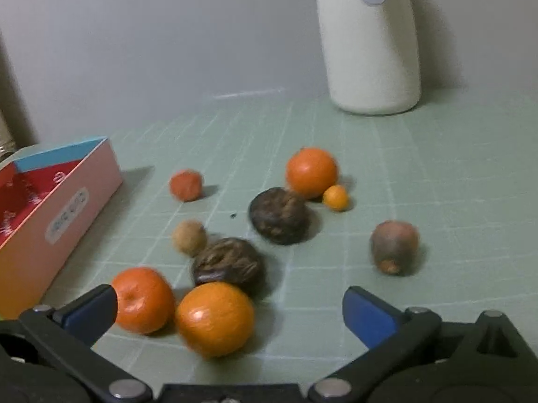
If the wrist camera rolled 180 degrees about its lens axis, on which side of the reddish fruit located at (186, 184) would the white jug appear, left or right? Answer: left
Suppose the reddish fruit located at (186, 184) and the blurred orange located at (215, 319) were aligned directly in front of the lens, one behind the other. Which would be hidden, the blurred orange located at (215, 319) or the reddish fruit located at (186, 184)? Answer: the reddish fruit
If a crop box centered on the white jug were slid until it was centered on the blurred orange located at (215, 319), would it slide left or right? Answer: left
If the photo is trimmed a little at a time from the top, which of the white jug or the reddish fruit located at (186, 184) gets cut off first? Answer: the white jug
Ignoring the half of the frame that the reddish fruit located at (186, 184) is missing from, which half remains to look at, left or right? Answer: left
